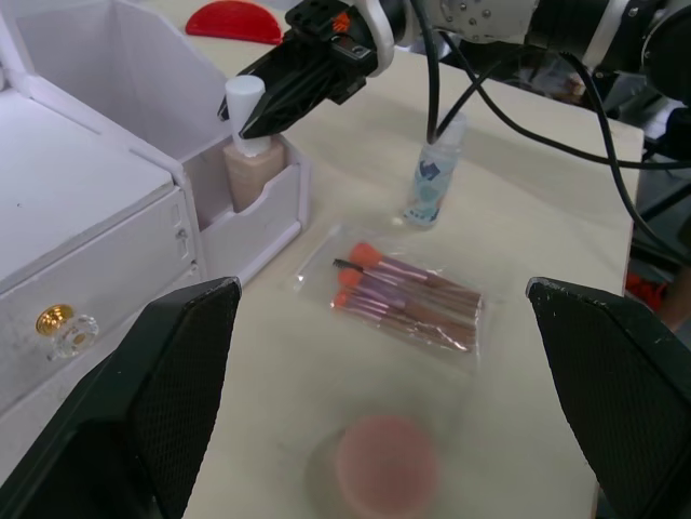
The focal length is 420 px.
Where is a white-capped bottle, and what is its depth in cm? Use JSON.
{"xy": [437, 161], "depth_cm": 33.3}
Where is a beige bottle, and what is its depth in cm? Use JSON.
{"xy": [255, 161], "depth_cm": 28.8}
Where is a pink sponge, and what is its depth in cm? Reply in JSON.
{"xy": [387, 467], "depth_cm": 22.5}
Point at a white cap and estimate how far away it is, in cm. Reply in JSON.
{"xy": [245, 91], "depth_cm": 25.9}
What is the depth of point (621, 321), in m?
0.07
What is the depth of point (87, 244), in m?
0.17
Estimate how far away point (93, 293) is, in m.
0.18
